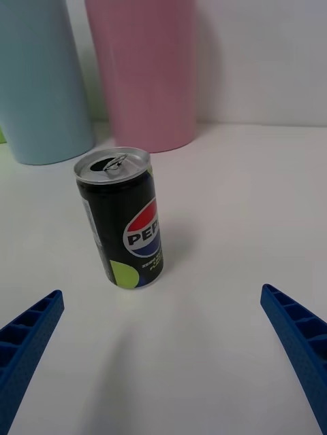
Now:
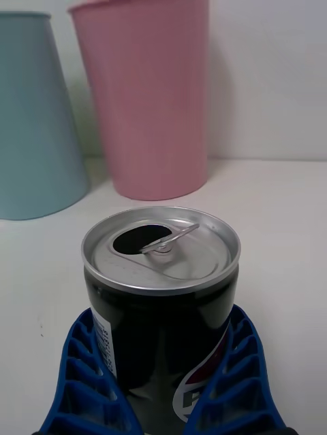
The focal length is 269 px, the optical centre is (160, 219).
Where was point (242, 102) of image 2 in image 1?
[228, 70]
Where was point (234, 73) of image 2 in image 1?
[221, 43]
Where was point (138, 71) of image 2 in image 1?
[133, 39]
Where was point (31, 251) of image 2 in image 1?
[45, 185]
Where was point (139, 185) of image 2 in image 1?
[135, 138]
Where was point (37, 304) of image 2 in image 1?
[49, 216]
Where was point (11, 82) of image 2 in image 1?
[31, 46]
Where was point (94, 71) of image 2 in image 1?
[98, 39]
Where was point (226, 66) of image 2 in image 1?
[215, 38]
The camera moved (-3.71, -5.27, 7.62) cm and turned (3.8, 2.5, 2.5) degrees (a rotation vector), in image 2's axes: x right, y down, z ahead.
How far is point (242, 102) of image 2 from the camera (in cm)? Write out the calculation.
Match in image 1: (228, 70)
Lens distortion: small
Corrected for the turn = (228, 70) rotated by (-3.8, -2.5, -2.5) degrees = (208, 91)
Shift in x = 208 − 242 = -34 px
Pixels from centre = 208 − 160 = 48 px
Depth = (focal length × move right − pixels from centre × move ahead) / shift = (269 × (-3.71) − 48 × 7.62) / (-34) = (-997.99 − 365.76) / (-34) = -1363.75 / (-34) = 40.1 cm
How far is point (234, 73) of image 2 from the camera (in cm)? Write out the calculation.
Match in image 1: (221, 43)
Lens distortion: too large to triangulate
Depth ≈ 38.1 cm
